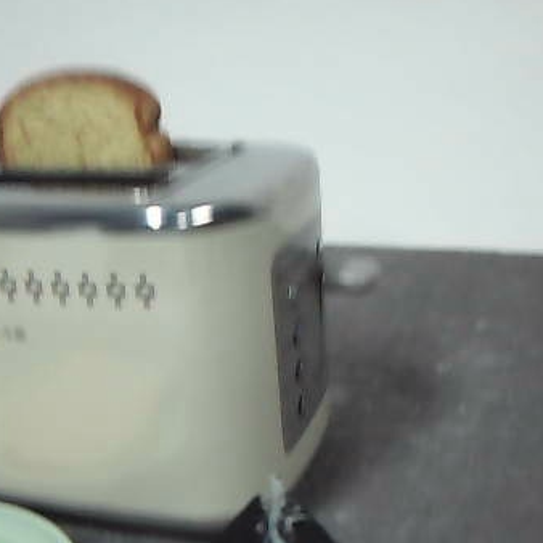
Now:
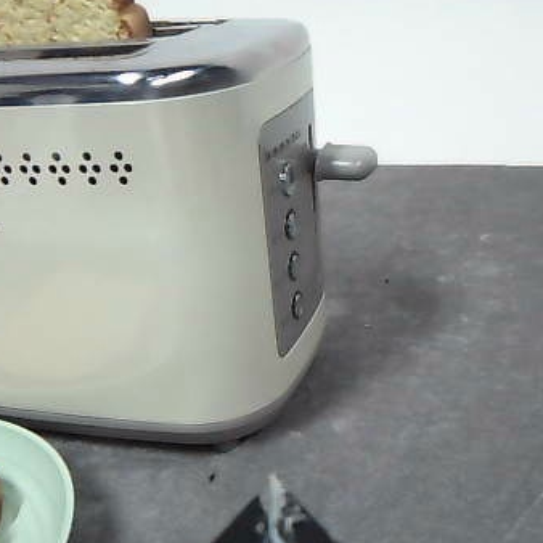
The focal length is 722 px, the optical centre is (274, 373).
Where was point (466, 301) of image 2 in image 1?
[464, 390]
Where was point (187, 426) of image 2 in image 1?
[195, 519]
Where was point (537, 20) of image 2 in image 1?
[531, 119]
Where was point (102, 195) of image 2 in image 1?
[125, 310]
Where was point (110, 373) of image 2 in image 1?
[124, 467]
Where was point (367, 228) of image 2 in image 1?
[369, 313]
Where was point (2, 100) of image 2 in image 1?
[37, 226]
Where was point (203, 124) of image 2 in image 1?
[220, 249]
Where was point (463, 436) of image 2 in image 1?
[460, 532]
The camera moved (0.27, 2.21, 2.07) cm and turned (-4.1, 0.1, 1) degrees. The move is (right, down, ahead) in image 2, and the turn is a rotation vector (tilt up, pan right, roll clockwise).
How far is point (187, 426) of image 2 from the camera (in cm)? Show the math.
Match in image 1: (195, 519)
Lens distortion: small
Without the rotation = (195, 519) rotated by (4.1, -0.1, -1) degrees = (197, 467)
Disparity in y = 467 − 426 = 41 px
Pixels from centre = 467 − 373 = 94 px
Depth = (focal length × move down − pixels from centre × move ahead) / disparity = (722 × 2.21 − 94 × 2.07) / 41 = (1595.62 − 194.58) / 41 = 1401.04 / 41 = 34.2 cm
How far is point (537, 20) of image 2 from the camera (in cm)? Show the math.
Match in image 1: (531, 119)
Lens distortion: small
Without the rotation = (531, 119) rotated by (4.1, -0.1, -1) degrees = (532, 55)
Disparity in y = 55 − 20 = 35 px
Pixels from centre = 55 − 373 = -318 px
Depth = (focal length × move down − pixels from centre × move ahead) / disparity = (722 × 2.21 − (-318) × 2.07) / 35 = (1595.62 − (-658.26)) / 35 = 2253.88 / 35 = 64.4 cm
